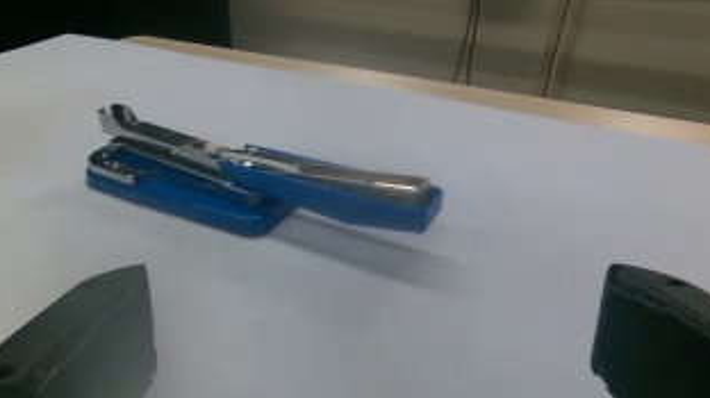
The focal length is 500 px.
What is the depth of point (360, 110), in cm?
38.9
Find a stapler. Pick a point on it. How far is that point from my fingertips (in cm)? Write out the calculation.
Where the fingertips would meet: pixel (368, 280), depth ≈ 11.2 cm
Stapler: pixel (235, 189), depth ≈ 25.9 cm
Ahead = object depth − fingertip depth = 25.9 − 11.2 = 14.7 cm
Right of the fingertips ≈ -5.8 cm
Down from the fingertips ≈ -3.9 cm
Straight-line distance = √(ahead² + right² + down²) = √(14.7² + (-5.8)² + (-3.9)²) = 16.3 cm
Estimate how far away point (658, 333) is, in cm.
7.6
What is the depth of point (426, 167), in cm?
31.2
